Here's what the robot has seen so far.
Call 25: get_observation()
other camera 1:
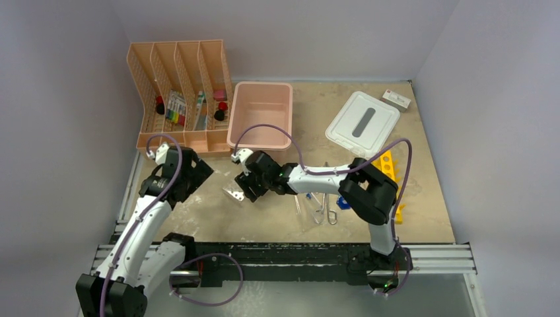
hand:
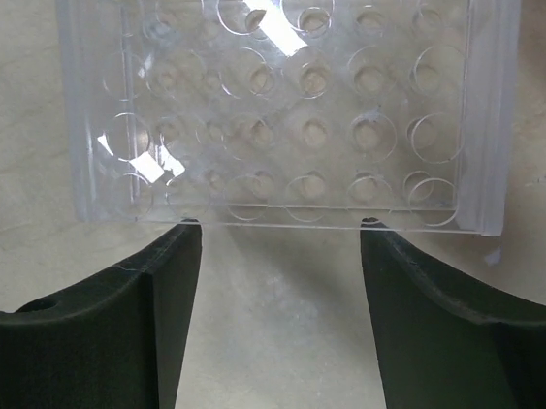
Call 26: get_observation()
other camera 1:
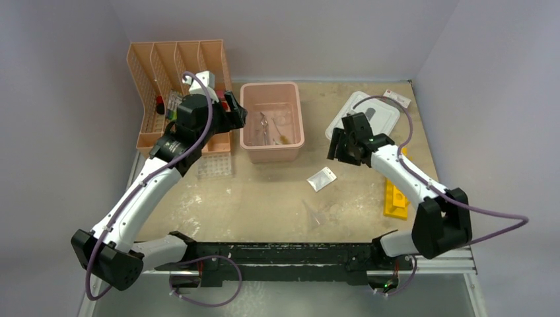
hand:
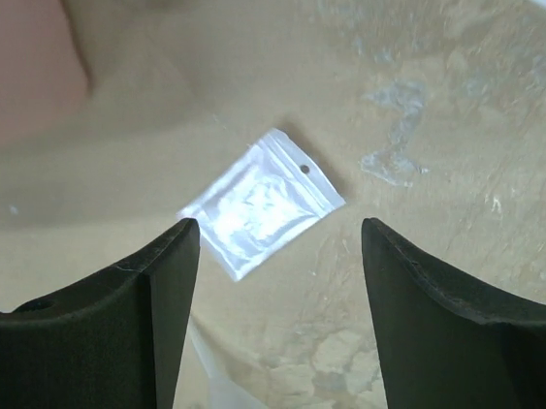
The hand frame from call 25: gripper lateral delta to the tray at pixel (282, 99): 1mm right
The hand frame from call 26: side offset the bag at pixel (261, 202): 12mm left
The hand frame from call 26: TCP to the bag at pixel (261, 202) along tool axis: 72mm
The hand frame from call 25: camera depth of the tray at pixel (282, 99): 157mm
